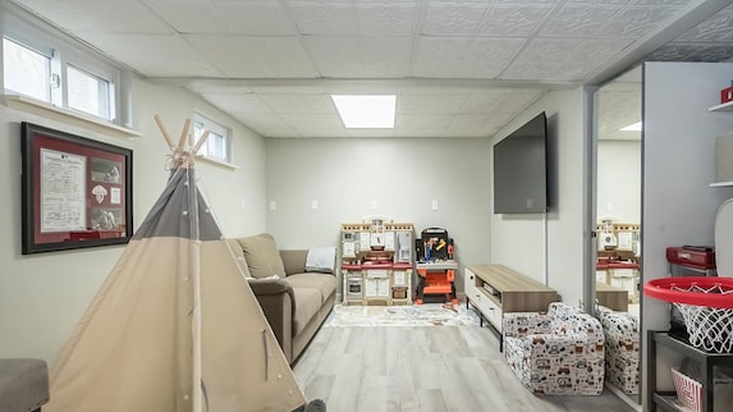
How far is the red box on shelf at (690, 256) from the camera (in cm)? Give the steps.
Edges: (665, 256), (715, 258)
True span ≈ 27.8 cm
Span in pixels = √((715 - 665)² + (258 - 256)²) = 50 px
Focal length ≈ 410 px
Distance = focal length × true span / span in pixels = 410 × 27.8 / 50 = 228.0 cm
